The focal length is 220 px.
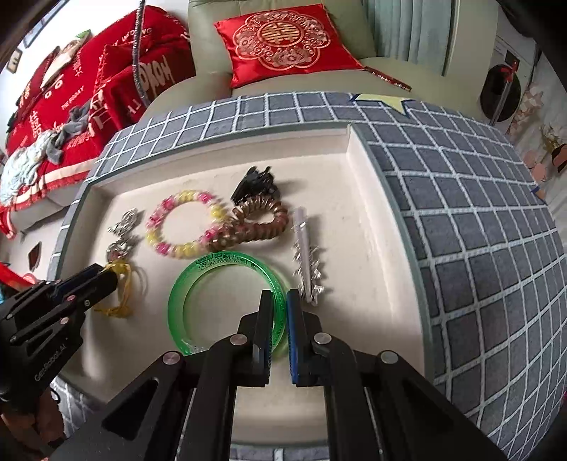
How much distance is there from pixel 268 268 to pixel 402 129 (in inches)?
8.77

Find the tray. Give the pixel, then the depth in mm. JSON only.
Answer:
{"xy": [372, 220], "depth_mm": 148}

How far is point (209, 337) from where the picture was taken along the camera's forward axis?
0.408 ft

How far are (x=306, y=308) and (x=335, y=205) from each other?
0.260 feet

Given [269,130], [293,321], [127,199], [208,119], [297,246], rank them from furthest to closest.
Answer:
1. [208,119]
2. [127,199]
3. [269,130]
4. [297,246]
5. [293,321]

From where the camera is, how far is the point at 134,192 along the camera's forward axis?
0.646ft

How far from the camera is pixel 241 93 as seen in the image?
502mm

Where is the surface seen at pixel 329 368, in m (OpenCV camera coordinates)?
(0.017, 0.041, 0.061)

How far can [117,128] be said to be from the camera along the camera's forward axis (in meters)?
0.536

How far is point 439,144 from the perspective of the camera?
0.614 ft

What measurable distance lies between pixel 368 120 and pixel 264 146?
136mm

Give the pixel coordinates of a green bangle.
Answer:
(220, 262)

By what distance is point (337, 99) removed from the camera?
0.241 meters

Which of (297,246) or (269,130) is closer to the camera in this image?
(297,246)

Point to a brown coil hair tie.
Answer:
(255, 227)

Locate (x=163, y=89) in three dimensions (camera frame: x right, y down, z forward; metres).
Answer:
(-0.504, -0.675, 0.689)

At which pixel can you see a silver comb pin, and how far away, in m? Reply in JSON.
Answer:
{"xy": [305, 255], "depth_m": 0.138}

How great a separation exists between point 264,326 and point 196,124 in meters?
0.277

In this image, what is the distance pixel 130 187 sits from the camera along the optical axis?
0.641 ft

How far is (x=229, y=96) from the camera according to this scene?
509 millimetres

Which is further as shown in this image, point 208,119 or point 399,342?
point 208,119
